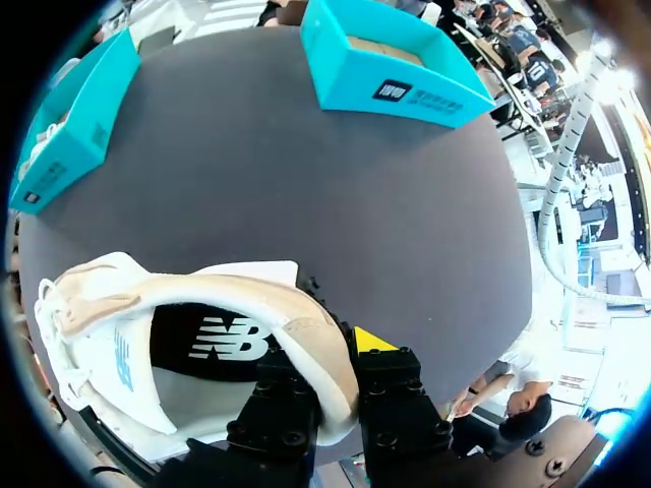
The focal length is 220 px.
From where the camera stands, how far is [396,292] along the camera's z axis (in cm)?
32.7

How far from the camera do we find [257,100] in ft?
0.885

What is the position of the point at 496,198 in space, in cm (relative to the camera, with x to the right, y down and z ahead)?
(42.9, -14.1, 46.0)

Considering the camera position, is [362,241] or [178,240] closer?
[178,240]

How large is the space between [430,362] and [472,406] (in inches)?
35.21

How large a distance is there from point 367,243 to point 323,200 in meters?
0.089

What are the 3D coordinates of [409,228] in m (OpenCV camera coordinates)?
(0.115, -0.037, 0.343)

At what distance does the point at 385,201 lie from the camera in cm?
33.1

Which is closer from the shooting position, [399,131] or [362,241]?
[362,241]

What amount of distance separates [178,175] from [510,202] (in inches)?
31.32

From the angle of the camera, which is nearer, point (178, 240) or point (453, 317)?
point (178, 240)

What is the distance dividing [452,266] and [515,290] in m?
0.335

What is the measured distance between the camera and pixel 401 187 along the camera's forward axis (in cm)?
34.5

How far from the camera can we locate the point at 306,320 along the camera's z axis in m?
0.077

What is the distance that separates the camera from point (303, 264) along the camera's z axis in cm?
28.2

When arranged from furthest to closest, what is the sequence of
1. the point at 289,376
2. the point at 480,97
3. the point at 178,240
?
1. the point at 480,97
2. the point at 178,240
3. the point at 289,376

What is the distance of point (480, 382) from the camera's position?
81.7 cm

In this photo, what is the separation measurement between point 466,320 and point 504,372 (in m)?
0.911

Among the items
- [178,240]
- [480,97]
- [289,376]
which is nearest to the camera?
[289,376]

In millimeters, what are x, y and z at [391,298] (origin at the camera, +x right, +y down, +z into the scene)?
(80, 75, 323)

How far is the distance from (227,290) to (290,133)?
0.288 meters

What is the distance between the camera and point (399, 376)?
0.247 feet

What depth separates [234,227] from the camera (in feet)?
0.833
